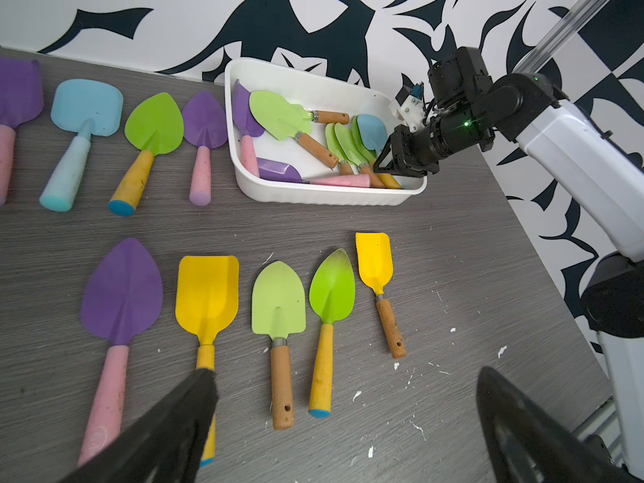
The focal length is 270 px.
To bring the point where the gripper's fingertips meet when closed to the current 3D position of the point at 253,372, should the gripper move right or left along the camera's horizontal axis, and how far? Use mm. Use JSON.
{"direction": "left", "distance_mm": 87}

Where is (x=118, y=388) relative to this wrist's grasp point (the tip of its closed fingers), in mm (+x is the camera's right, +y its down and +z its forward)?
(-198, 82, 177)

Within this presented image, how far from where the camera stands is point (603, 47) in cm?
54.5

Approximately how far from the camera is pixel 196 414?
90 mm

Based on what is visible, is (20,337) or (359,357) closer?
(20,337)

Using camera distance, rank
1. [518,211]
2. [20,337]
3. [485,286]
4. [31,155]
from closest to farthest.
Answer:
[20,337], [31,155], [485,286], [518,211]

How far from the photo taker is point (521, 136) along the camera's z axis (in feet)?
1.013

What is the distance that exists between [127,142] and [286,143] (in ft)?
0.778

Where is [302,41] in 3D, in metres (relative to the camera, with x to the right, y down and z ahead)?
(-0.035, -0.366, 0.518)

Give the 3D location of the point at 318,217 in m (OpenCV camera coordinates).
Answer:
(-0.003, -0.040, 0.463)

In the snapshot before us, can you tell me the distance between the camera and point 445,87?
360mm

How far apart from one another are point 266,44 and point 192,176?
0.297m

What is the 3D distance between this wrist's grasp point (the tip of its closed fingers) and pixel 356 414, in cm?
30.8

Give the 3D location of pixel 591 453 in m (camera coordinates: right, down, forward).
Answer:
(0.061, 0.045, 0.059)

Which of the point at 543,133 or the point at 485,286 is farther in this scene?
the point at 485,286

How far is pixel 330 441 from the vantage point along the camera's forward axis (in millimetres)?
332

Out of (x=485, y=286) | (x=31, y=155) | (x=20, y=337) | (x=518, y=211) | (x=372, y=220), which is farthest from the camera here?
(x=518, y=211)

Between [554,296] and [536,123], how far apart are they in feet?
1.633

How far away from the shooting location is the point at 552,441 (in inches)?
2.40

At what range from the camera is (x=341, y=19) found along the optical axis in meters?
0.501

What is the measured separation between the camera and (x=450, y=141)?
381 mm

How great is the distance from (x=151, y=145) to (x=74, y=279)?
0.633ft

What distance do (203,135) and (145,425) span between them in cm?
44.7

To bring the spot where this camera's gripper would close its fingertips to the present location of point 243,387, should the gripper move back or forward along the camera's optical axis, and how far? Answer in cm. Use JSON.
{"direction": "forward", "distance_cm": 22.8}

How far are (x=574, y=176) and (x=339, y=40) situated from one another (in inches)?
18.48

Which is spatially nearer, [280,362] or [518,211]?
[280,362]

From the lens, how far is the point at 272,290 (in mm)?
379
